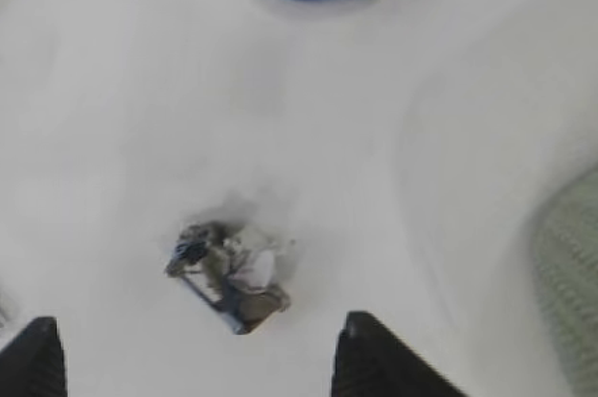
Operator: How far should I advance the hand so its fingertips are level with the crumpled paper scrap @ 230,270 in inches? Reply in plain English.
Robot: 3 inches from the fingertips.
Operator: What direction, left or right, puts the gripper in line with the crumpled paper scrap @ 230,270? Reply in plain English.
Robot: Right, no doubt.
